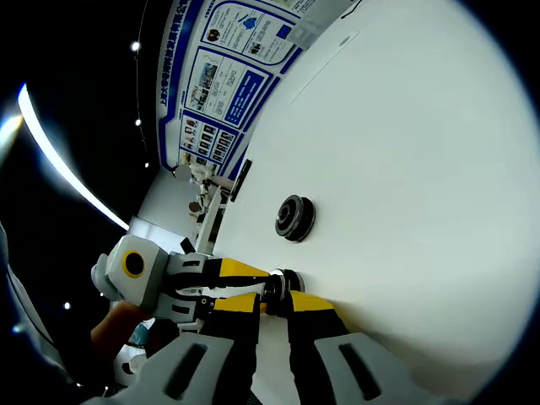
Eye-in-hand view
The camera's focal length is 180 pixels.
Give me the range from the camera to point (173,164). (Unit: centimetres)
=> 358.4 cm
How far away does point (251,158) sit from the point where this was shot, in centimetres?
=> 64.4 cm
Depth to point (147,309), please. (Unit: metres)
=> 0.127 m
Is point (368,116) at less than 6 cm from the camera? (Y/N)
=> N
